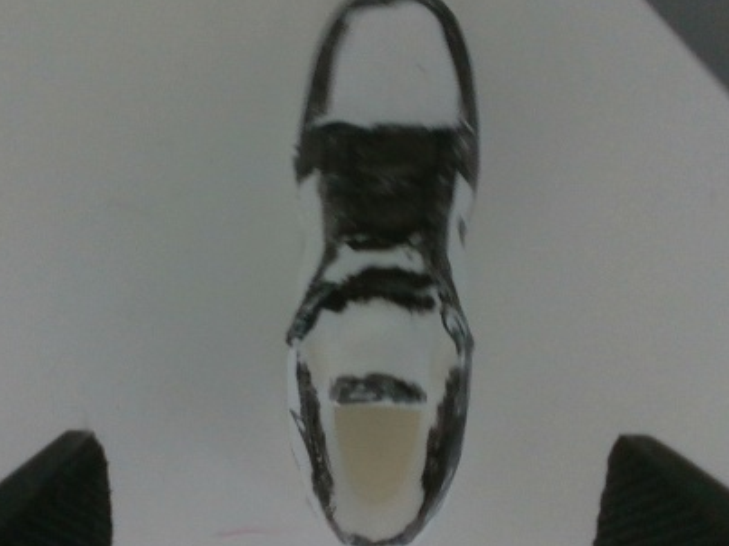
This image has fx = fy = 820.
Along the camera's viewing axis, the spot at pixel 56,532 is 3.8 in out.
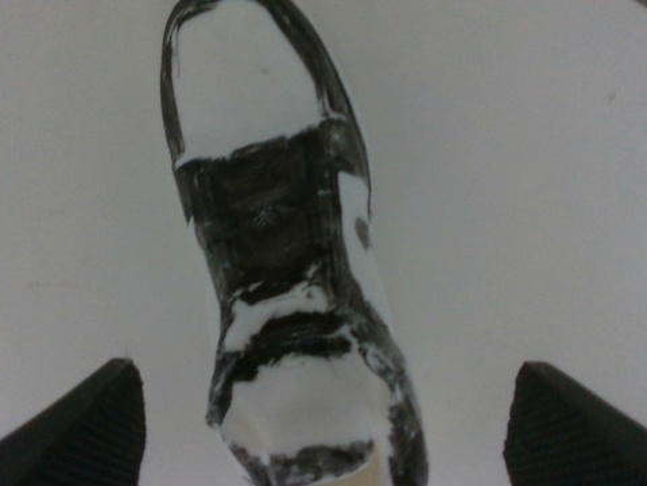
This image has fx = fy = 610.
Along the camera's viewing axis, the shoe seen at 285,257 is 6.1 in out.
